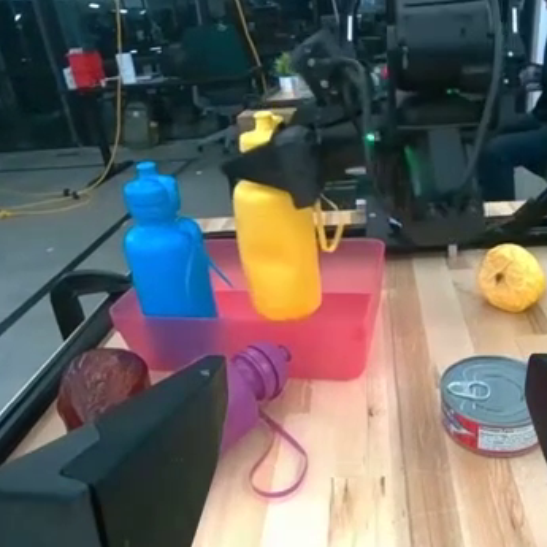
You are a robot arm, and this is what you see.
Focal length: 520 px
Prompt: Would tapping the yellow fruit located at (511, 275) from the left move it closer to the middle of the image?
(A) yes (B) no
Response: (B)

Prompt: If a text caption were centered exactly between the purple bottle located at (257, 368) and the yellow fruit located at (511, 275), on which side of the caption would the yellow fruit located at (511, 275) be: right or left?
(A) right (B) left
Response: (A)

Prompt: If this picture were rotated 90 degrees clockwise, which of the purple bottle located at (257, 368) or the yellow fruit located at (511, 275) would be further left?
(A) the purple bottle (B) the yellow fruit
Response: (A)

